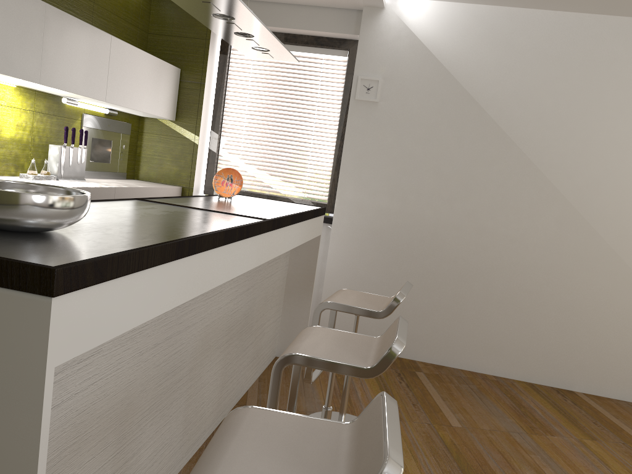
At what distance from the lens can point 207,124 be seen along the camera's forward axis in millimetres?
4767

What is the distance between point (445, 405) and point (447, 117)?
2096 mm

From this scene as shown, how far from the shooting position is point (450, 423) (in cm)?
327

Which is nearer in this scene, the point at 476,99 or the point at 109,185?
the point at 109,185

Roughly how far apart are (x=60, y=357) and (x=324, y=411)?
4.07 feet

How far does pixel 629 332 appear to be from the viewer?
13.3 ft

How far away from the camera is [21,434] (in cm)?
103

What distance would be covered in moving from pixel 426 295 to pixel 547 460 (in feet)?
5.16

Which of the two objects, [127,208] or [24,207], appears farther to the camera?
[127,208]

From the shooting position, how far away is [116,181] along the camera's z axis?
165 inches

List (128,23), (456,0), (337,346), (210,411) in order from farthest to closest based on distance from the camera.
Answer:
(128,23)
(456,0)
(210,411)
(337,346)

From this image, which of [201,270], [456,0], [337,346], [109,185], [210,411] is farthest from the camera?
[456,0]

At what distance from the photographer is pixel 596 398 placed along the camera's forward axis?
13.4 ft

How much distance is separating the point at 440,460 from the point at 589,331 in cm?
196

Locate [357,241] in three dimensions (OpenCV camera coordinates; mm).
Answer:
(332, 32, 4362)

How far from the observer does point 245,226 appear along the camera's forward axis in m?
2.06

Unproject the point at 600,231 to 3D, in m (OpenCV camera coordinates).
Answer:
(2.09, -0.04, 4.03)

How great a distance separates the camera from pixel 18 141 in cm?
336

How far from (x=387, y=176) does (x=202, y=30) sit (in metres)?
1.97

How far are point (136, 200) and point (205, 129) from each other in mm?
2406

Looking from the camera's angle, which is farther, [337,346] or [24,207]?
[337,346]

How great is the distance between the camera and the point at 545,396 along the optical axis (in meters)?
3.96

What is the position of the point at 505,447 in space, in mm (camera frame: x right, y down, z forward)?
(1057, 1178, 3058)
